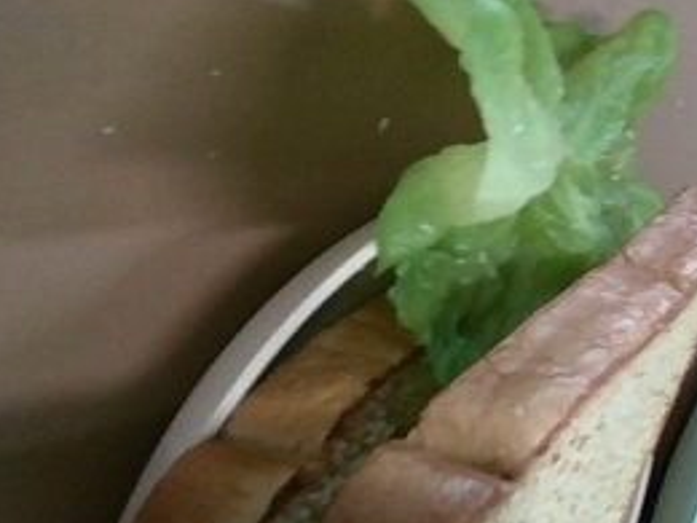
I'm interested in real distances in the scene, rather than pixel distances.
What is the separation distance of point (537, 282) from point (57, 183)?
99 millimetres

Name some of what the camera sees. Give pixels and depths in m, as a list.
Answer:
- plate (205, 417): 0.191 m
- lettuce (518, 148): 0.205 m

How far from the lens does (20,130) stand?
0.176 m

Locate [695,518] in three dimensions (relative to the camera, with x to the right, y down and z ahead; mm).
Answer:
(130, 96, 385)

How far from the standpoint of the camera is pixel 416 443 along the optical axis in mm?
180

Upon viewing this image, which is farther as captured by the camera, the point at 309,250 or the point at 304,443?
the point at 309,250

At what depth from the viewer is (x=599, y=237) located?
230 mm

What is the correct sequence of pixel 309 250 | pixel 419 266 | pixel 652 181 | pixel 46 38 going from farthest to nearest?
1. pixel 652 181
2. pixel 309 250
3. pixel 419 266
4. pixel 46 38

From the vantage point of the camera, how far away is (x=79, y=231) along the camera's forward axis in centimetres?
19.0

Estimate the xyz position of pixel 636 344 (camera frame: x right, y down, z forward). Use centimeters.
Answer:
(5.4, 1.6, 19.3)

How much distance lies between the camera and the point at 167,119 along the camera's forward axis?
0.196 m

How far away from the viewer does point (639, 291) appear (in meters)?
0.203

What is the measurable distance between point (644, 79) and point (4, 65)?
0.500 feet

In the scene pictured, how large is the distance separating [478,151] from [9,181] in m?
0.087

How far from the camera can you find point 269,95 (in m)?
0.211

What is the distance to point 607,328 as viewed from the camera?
19.3 centimetres

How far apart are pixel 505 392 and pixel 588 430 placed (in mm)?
21

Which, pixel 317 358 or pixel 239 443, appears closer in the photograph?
pixel 239 443
